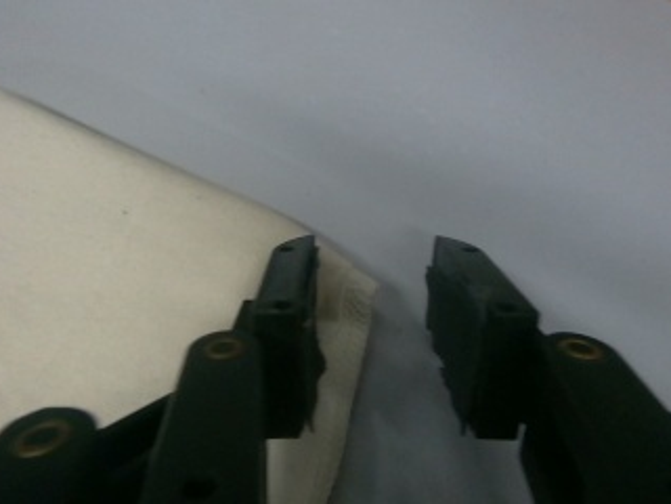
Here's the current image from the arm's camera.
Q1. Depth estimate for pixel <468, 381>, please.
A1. 7.5 cm.

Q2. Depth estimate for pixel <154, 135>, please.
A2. 13.1 cm.

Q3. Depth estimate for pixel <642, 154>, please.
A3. 13.0 cm.

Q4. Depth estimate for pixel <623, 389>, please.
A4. 6.2 cm.

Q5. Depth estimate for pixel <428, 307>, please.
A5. 10.5 cm.

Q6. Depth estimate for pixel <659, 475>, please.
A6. 5.0 cm.

